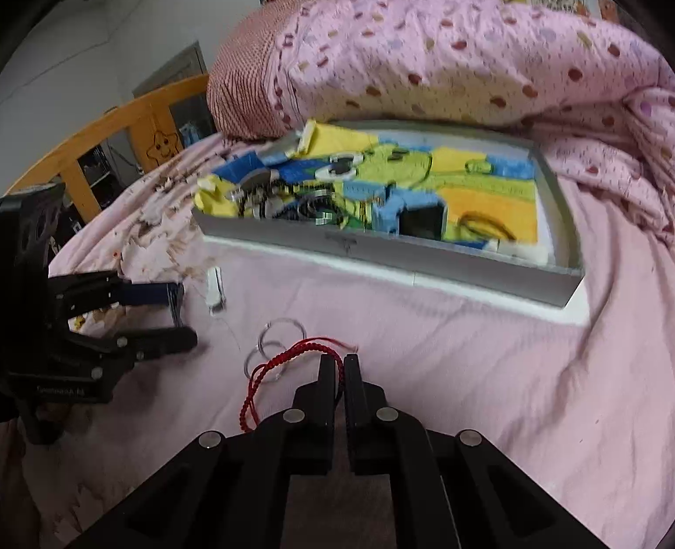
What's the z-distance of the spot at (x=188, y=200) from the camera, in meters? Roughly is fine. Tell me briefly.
In this image, the depth of the spot at (x=188, y=200) is roughly 0.35m.

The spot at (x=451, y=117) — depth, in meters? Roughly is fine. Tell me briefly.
Measured from the camera, the spot at (x=451, y=117) is 0.28m away.

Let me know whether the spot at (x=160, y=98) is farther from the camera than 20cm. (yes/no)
yes

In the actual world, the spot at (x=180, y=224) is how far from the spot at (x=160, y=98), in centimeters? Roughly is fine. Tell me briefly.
The vector from the spot at (x=180, y=224) to the spot at (x=160, y=98) has a length of 43cm.

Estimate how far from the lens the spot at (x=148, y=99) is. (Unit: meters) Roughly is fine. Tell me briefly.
Looking through the camera, the spot at (x=148, y=99) is about 0.40m away.

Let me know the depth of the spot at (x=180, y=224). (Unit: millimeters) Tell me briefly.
Looking through the camera, the spot at (x=180, y=224) is about 301mm away.

